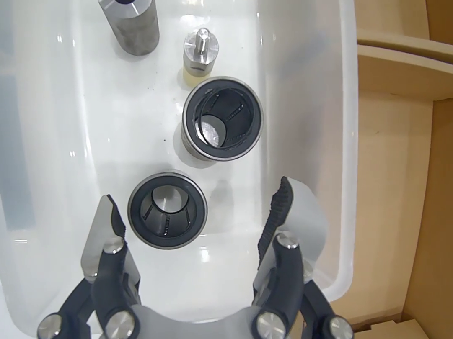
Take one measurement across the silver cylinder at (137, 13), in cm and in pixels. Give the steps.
True size ≈ 3.5 cm
Opposite edges: (106, 18), (156, 11)
Size in the image = √((156 − 106)² + (18 − 11)²) = 50 px
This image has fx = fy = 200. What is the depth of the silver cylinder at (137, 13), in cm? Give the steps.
Depth = focal length × true size / size in the image = 200 × 3.5 / 50 = 14.0 cm
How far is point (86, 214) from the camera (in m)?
0.191
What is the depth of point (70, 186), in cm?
18.5
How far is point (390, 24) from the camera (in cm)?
19.4
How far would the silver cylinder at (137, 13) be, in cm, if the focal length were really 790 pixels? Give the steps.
Depth = focal length × true size / size in the image = 790 × 3.5 / 50 = 55.3 cm
